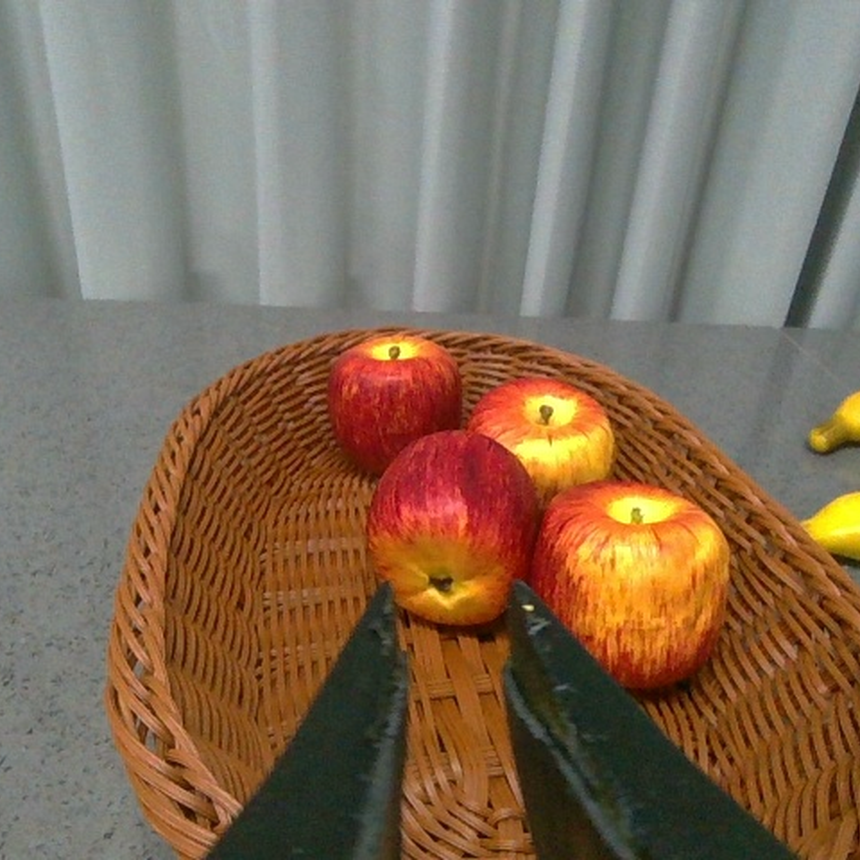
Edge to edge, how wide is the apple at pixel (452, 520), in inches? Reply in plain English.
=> A grasp on the apple at pixel (452, 520) requires a jaw opening of about 2.5 in.
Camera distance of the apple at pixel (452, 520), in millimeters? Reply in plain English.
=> The apple at pixel (452, 520) appears at a camera distance of 256 mm.
